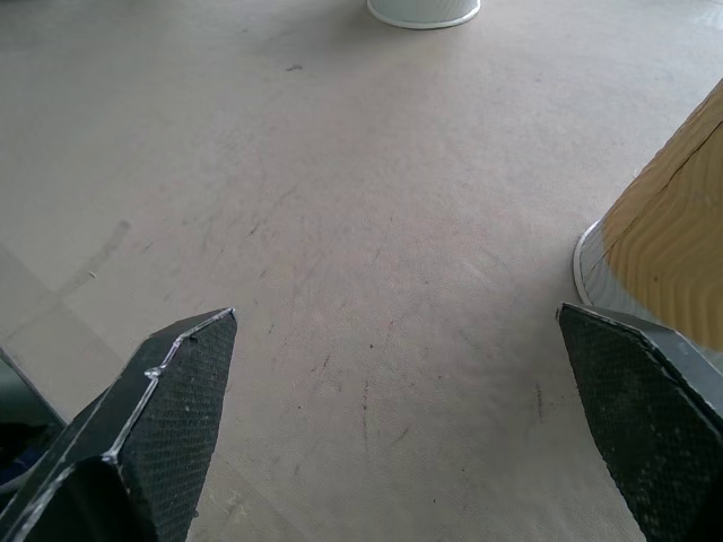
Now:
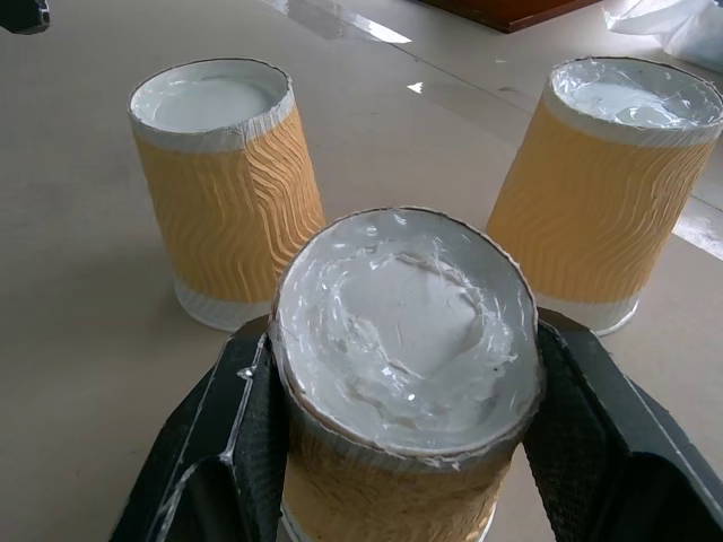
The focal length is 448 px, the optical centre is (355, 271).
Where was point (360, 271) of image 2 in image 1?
out of view
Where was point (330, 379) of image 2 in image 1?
out of view
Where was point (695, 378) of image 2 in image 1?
[499, 20]
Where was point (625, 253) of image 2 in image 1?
out of view
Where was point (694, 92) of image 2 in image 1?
out of view
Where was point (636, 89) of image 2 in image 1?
out of view
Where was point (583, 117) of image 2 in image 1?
out of view
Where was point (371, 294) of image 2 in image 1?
out of view
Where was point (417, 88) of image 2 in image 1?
out of view
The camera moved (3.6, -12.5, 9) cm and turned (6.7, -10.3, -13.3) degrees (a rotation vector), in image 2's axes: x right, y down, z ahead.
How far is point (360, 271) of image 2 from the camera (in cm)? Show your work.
In image 1: out of view, so can't triangulate
Estimated depth ≈ 9.0 cm
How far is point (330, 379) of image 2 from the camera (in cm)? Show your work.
In image 1: out of view, so can't triangulate
Estimated depth ≈ 7.5 cm
